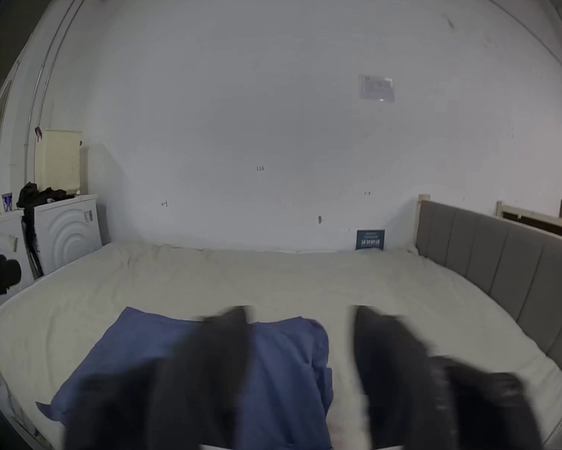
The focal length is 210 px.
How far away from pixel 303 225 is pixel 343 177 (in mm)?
360

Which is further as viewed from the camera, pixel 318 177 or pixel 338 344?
pixel 318 177

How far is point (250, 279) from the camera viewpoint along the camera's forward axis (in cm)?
84.5

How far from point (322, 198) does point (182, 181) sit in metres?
0.85

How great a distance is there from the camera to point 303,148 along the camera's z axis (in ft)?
3.66

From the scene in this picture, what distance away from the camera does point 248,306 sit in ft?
2.15

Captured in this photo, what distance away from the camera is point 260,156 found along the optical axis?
114.1cm

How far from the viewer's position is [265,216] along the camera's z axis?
3.974 feet

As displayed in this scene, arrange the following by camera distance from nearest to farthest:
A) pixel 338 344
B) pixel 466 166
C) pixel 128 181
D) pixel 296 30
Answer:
pixel 338 344 < pixel 296 30 < pixel 466 166 < pixel 128 181

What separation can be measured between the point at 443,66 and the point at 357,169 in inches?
41.58

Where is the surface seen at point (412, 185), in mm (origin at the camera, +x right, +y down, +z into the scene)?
(791, -235, 1099)

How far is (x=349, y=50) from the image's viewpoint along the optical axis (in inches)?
37.33

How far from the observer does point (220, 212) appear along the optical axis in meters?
1.23

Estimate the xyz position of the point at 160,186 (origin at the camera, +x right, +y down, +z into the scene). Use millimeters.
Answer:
(-785, -241, 1228)

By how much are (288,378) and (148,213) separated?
1.35 m

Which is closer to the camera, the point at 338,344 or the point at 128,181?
the point at 338,344

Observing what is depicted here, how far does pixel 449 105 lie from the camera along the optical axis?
94.5cm

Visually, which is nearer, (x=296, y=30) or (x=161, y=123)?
(x=296, y=30)

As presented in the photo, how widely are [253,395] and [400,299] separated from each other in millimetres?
558

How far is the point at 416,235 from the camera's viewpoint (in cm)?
106.1

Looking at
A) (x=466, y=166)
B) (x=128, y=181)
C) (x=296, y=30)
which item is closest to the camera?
(x=296, y=30)

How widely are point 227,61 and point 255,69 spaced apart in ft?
0.67

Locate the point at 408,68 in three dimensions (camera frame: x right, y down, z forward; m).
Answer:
(0.788, -1.007, 0.928)
